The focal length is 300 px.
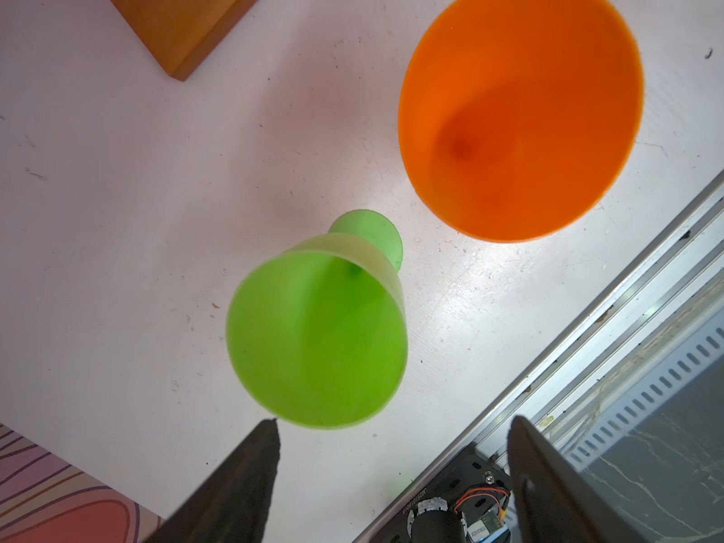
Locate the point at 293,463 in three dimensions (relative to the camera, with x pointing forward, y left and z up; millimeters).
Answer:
(377, 80, -216)

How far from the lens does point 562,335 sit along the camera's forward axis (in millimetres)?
290

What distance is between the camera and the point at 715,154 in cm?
23.0

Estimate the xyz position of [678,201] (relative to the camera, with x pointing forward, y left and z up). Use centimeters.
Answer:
(24.3, -27.9, 5.8)

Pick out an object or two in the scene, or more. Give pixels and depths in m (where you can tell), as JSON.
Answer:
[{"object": "white counter", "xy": [90, 236], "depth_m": 0.327}, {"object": "green glass", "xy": [316, 338]}]

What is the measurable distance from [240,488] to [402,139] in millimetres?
110

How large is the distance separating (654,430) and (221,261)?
48.1 centimetres

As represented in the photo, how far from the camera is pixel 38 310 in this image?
0.360 m

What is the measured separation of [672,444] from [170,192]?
56.8 centimetres

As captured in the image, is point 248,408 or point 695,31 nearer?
point 695,31

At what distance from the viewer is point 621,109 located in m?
0.098

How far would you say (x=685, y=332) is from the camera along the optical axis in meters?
0.268

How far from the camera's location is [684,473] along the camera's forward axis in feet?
1.007

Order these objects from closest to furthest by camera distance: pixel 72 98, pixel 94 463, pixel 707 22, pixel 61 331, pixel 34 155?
pixel 707 22 → pixel 72 98 → pixel 34 155 → pixel 61 331 → pixel 94 463

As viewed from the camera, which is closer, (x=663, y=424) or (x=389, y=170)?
(x=389, y=170)

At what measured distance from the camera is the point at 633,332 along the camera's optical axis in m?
0.279

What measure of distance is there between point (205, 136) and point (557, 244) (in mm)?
335

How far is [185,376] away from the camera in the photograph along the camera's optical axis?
0.364 meters
